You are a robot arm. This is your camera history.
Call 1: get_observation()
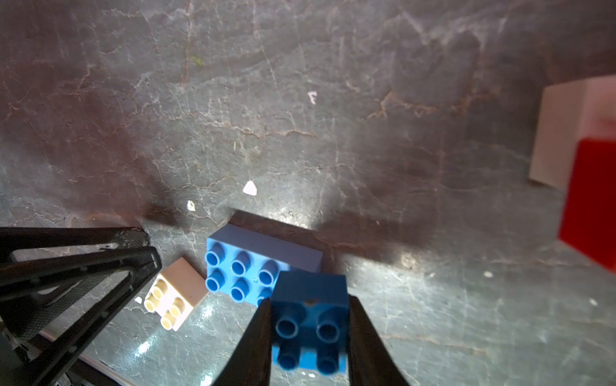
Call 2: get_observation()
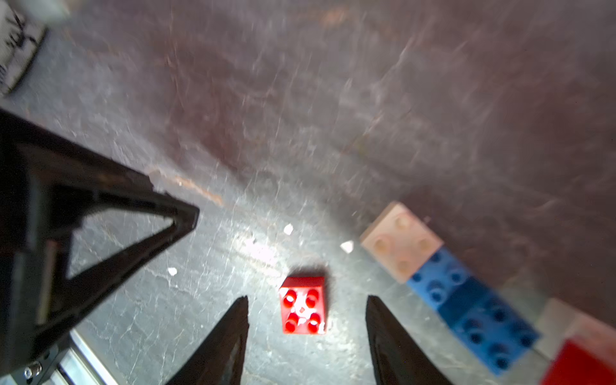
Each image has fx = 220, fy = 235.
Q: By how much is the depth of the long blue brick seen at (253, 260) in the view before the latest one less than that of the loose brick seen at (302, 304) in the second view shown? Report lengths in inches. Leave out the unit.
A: 1.5
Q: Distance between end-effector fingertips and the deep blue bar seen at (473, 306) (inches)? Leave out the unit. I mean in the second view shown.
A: 3.8
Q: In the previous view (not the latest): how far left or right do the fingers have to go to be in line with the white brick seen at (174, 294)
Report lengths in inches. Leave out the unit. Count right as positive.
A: -3.4
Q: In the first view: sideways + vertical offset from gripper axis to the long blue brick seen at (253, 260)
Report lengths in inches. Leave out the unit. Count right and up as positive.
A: [-1.1, 0.1]
